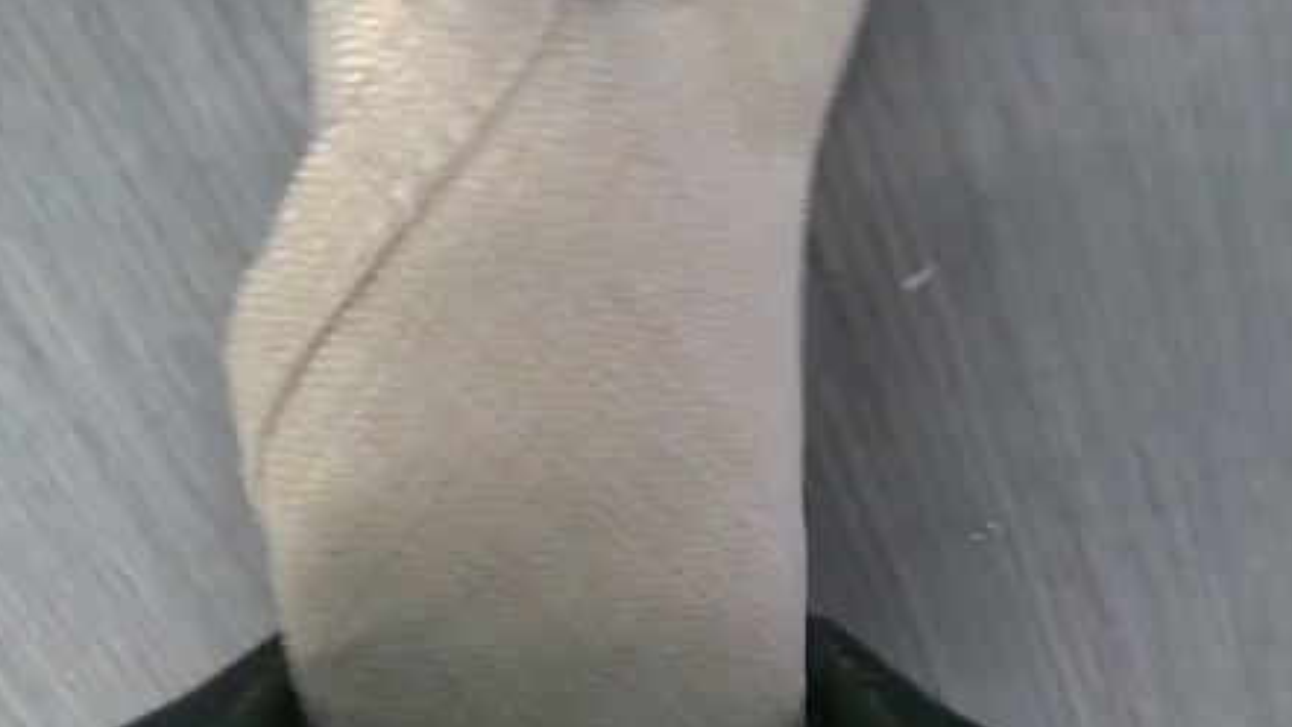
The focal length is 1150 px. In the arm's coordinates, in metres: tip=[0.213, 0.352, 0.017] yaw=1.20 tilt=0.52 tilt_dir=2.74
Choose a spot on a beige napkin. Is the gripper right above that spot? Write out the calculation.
Beige napkin: pixel (520, 394)
Spot straight below the gripper: (571, 641)
Gap right in the picture ≈ -0.005 m
Gap up in the picture ≈ 0.042 m
Picture right, in the arm's axes = (cos(yaw), sin(yaw)) = (cos(1.20), sin(1.20)) = (0.362, 0.932)
Picture up, in the arm's axes = (-sin(yaw), cos(yaw)) = (-0.932, 0.362)
Move = gap right × picture right + gap up × picture up = -0.005 × (0.362, 0.932) + 0.042 × (-0.932, 0.362) = (-0.041, 0.011) m
Target = tip + move = (0.213, 0.352) + (-0.041, 0.011) = (0.172, 0.363) m
Distance to move = √((-0.041)² + 0.011²) = 0.042 m
Lined up (within 0.02 m)? 0.042 ≥ 0.02, so no
